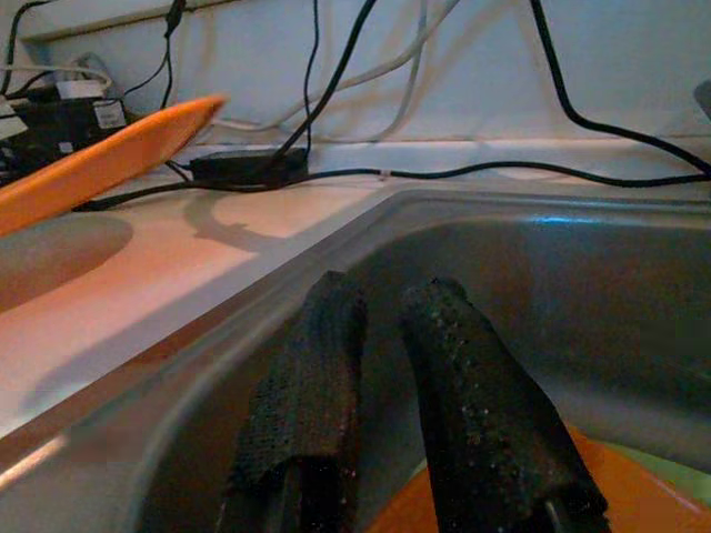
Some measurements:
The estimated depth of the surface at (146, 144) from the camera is 20.0 cm.
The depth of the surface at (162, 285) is 27.4 cm.
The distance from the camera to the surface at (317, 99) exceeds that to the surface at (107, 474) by 35.4 cm.
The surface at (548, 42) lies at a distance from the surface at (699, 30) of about 12.4 cm.
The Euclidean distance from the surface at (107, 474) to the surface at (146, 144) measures 13.6 cm.
